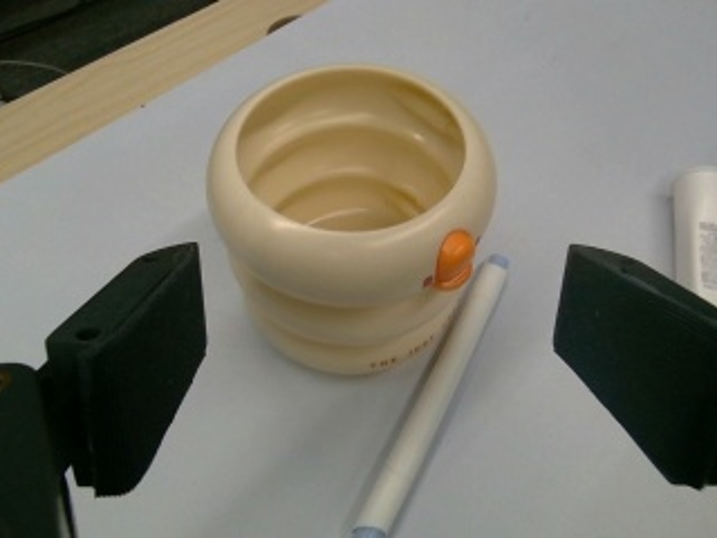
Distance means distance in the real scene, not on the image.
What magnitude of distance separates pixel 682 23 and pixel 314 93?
0.336 m

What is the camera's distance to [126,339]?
7.2 centimetres

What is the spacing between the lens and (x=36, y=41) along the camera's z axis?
136.8 cm

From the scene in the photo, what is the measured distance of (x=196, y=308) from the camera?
9.6cm

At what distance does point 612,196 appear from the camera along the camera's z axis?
0.280 meters

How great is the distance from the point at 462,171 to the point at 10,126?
338 mm

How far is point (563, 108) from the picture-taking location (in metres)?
0.317

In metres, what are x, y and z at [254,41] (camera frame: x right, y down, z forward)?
(-0.084, -0.183, 0.388)

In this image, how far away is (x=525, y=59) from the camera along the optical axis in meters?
0.342

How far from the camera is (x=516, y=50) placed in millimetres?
348

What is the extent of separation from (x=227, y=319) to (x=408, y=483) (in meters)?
0.112

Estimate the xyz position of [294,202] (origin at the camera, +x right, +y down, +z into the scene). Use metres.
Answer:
(-0.028, -0.029, 0.215)

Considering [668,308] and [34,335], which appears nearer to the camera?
[668,308]

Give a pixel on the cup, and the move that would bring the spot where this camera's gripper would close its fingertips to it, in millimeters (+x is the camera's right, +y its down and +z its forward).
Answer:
(355, 211), offset (-9, -28, 114)

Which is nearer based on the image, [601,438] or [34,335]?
[601,438]

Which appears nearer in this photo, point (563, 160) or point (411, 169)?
point (411, 169)

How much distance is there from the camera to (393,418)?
0.213 m

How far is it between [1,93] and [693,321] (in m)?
1.600

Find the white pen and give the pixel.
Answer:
(429, 404)
